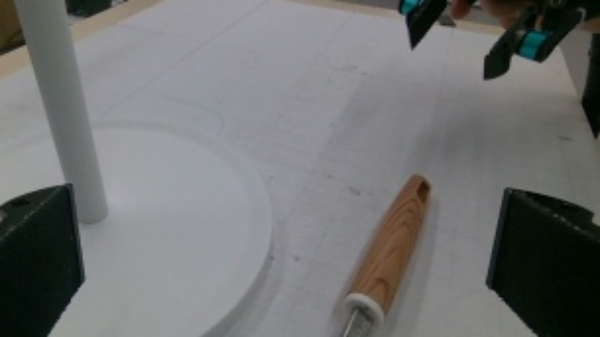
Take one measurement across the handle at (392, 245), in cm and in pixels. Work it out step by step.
Real size: about 2.2 cm
Edges: (372, 237), (413, 253)
Size in the image = sqrt((413 - 372)^2 + (253 - 237)^2) = 44 px
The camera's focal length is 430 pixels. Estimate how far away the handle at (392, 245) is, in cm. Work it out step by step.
Distance from the camera = focal length * real size / size in the image = 430 * 2.2 / 44 = 21.5 cm
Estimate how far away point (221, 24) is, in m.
0.536
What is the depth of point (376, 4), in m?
2.633
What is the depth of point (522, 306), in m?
0.083
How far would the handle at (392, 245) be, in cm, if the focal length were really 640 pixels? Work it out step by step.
Distance from the camera = focal length * real size / size in the image = 640 * 2.2 / 44 = 32.0 cm
